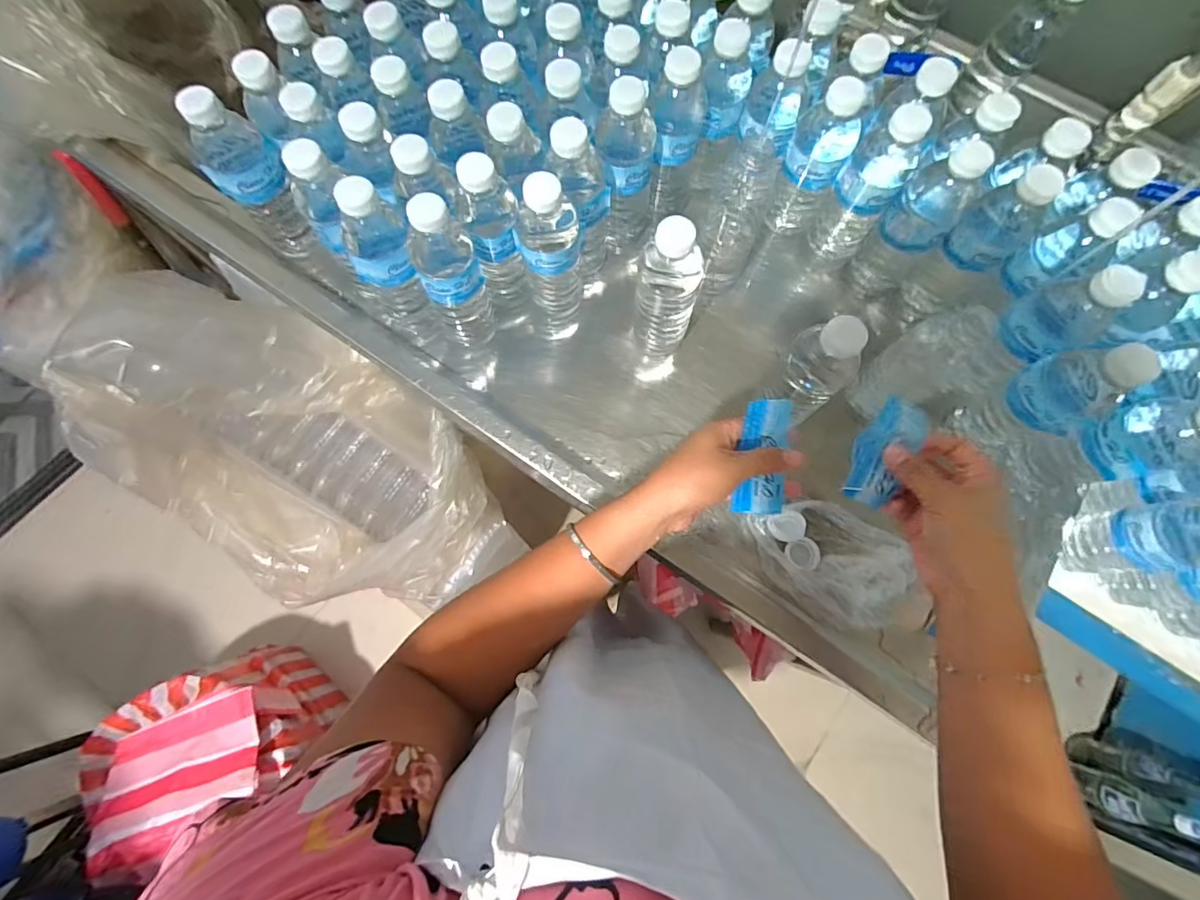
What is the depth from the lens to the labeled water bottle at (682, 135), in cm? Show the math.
Edge pixels: (678, 45), (678, 213)
Actual size across the view ≈ 17.6 cm
Size in pixels = 213 − 45 = 168 px
Focal length ≈ 510 px
Distance = focal length × actual size / size in pixels = 510 × 17.6 / 168 = 53.4 cm
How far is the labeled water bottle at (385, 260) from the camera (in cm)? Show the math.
Edge pixels: (359, 176), (417, 344)
Actual size across the view ≈ 17.1 cm
Size in pixels = √((417 − 359)² + (344 − 176)²) = 178 px
Distance = focal length × actual size / size in pixels = 510 × 17.1 / 178 = 49.0 cm
